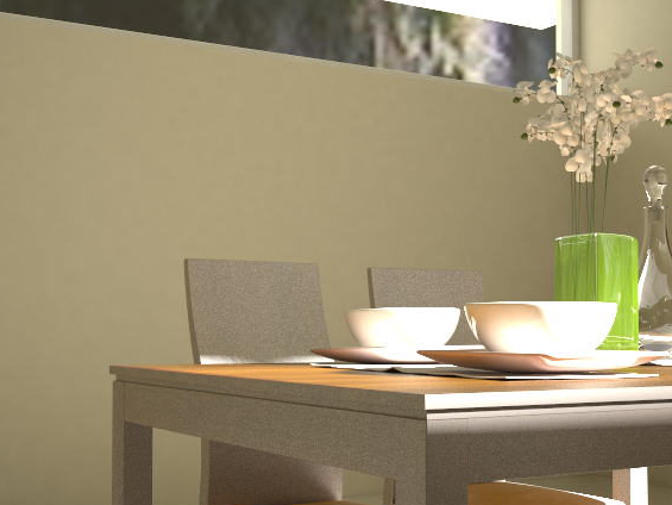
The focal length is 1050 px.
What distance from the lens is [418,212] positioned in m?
5.71

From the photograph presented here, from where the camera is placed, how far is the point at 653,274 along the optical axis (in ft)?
7.58

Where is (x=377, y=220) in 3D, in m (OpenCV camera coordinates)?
(0.22, -0.16, 5.56)

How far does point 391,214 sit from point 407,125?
49cm

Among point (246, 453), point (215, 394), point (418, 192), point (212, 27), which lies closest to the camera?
point (215, 394)

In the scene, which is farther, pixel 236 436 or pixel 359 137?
pixel 359 137

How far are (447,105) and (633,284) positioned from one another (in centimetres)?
392

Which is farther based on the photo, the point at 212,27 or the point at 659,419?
the point at 212,27

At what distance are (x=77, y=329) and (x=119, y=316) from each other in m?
0.21

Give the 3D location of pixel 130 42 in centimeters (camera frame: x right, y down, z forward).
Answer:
(-95, -97, 488)

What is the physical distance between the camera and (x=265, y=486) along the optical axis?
229 centimetres

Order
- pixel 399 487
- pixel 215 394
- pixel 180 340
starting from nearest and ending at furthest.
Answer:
pixel 399 487
pixel 215 394
pixel 180 340

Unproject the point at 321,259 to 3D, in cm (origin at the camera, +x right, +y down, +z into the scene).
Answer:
(-7, 3, 536)

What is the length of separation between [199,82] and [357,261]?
123 cm

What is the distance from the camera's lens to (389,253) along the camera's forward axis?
18.3 ft

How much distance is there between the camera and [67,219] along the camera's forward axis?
15.3 feet

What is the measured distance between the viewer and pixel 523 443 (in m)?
1.25

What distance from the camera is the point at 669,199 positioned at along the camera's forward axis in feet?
19.5

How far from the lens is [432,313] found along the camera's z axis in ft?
6.68

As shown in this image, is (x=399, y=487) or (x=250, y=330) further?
(x=250, y=330)

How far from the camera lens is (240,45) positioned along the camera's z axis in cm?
532

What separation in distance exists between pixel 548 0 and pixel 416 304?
423 centimetres

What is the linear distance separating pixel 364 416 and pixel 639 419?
1.17ft
